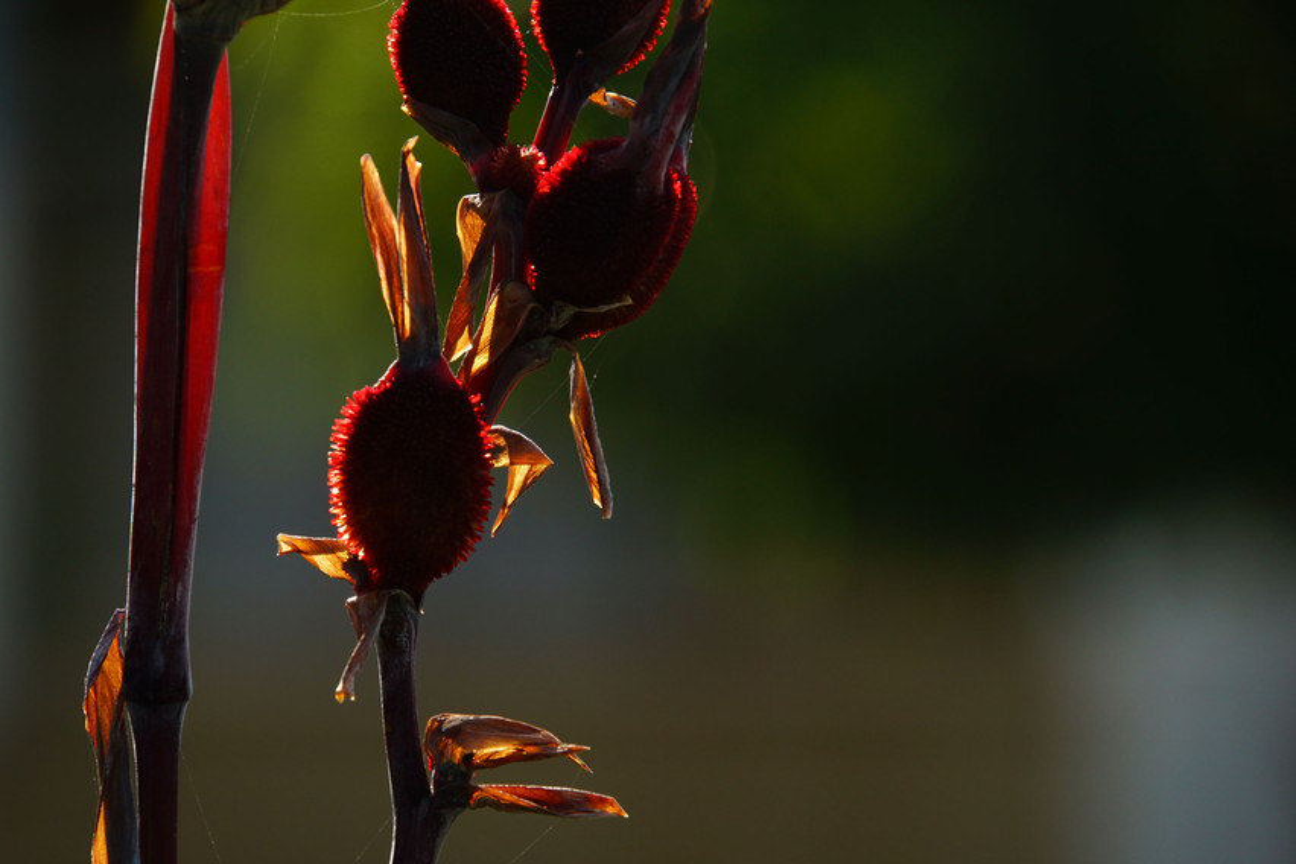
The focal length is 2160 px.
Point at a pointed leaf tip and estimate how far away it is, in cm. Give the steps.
Position in the image: (492, 743)
Opposite edges: (425, 738), (589, 747)
Apparent span = √((589 - 425)² + (747 - 738)²) = 164 px
Real span ≈ 2.1 cm
Depth = focal length × real span / apparent span = 2160 × 2.1 / 164 = 27.7 cm
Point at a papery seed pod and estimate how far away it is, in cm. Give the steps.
Position in the image: (411, 476)
Opposite edges: (405, 587), (417, 368)
Apparent span = √((417 - 405)² + (587 - 368)²) = 219 px
Real span ≈ 2.8 cm
Depth = focal length × real span / apparent span = 2160 × 2.8 / 219 = 27.6 cm
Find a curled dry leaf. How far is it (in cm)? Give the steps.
Position in the image: (384, 244)
Opposite edges: (365, 155), (402, 339)
Apparent span = √((402 - 365)² + (339 - 155)²) = 188 px
Real span ≈ 2.4 cm
Depth = focal length × real span / apparent span = 2160 × 2.4 / 188 = 27.6 cm
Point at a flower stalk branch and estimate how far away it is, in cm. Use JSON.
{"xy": [406, 825], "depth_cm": 27.6}
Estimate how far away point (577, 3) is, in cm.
28.8
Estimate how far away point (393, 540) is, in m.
0.27
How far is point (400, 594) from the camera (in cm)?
27.3
